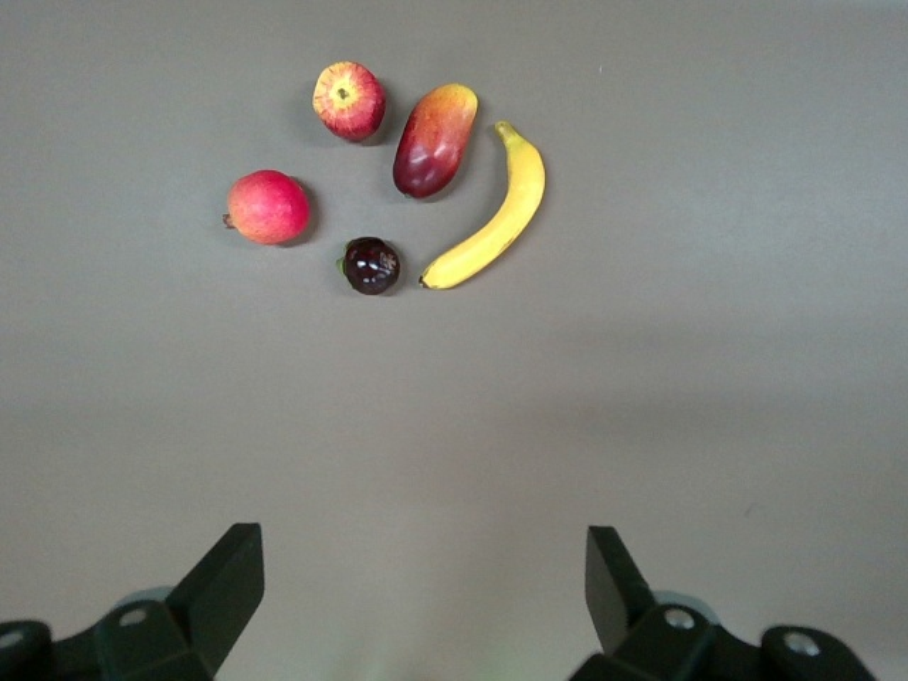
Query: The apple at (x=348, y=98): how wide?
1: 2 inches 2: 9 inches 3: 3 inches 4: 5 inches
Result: 3
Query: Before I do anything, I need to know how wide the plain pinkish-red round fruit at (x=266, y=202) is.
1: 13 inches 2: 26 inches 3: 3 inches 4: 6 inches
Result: 3
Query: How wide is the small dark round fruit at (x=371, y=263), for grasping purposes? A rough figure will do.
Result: 2 inches.
